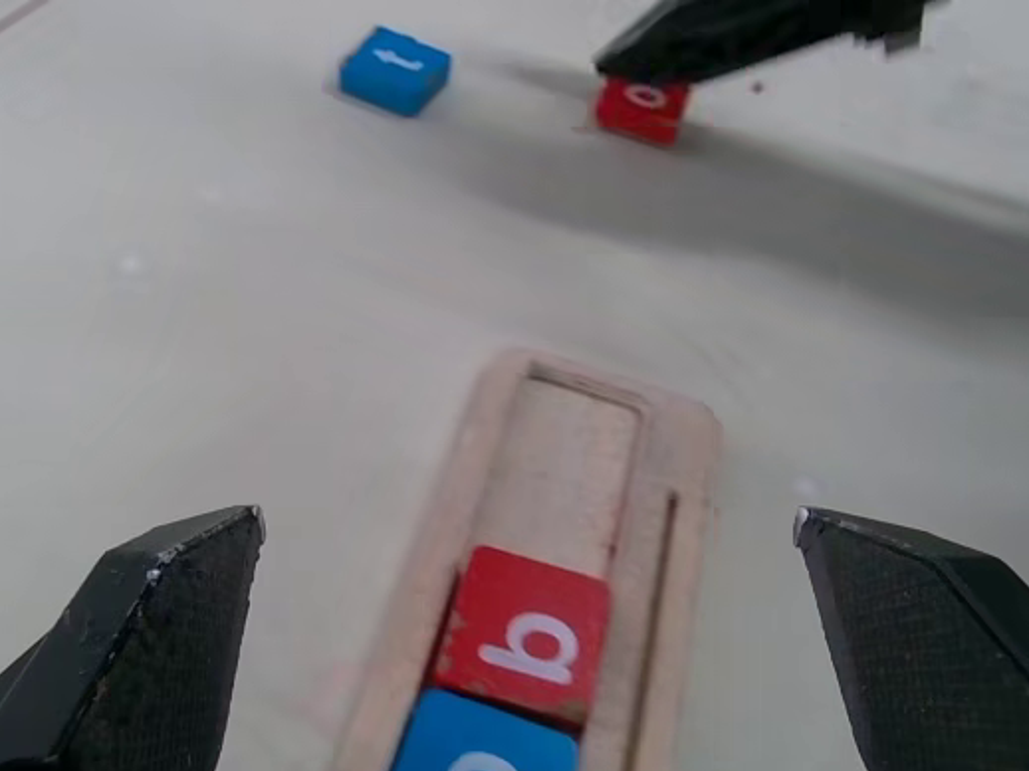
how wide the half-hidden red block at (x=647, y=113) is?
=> 1.9 cm
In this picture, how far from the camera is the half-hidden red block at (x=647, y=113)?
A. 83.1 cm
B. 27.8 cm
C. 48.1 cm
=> B. 27.8 cm
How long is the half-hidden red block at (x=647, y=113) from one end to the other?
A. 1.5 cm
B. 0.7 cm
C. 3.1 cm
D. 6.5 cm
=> C. 3.1 cm
